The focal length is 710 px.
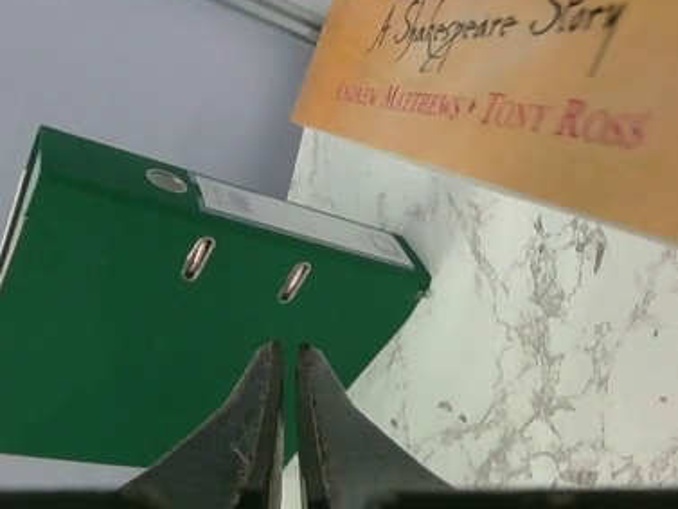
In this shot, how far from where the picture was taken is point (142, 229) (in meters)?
0.461

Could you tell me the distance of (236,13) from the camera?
0.837m

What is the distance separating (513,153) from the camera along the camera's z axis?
84 mm

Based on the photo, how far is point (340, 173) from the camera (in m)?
0.745

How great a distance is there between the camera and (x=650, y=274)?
423 millimetres

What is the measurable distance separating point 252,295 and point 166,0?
1.423 feet

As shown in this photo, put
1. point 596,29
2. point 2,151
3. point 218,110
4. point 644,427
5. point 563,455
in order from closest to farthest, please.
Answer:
point 596,29 → point 644,427 → point 563,455 → point 2,151 → point 218,110

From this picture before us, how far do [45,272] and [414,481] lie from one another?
0.430 meters

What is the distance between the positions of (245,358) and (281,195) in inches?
14.04

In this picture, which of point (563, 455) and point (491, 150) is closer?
point (491, 150)

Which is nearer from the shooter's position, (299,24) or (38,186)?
(38,186)

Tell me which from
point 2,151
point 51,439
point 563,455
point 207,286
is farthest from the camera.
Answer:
point 2,151

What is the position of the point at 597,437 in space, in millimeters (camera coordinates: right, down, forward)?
(154, 109, 425)

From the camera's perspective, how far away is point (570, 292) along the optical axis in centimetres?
46.8

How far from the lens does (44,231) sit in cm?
43.8

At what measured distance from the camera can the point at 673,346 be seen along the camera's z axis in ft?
1.317

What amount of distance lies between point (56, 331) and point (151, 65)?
0.400 metres

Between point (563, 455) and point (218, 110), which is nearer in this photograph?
point (563, 455)

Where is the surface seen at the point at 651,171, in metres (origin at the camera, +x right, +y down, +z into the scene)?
(0.028, -0.007, 0.064)

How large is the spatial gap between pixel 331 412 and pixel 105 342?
0.446 m

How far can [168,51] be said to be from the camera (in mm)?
798

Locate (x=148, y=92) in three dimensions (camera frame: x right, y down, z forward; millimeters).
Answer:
(-217, -184, 789)

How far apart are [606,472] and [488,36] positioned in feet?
1.244
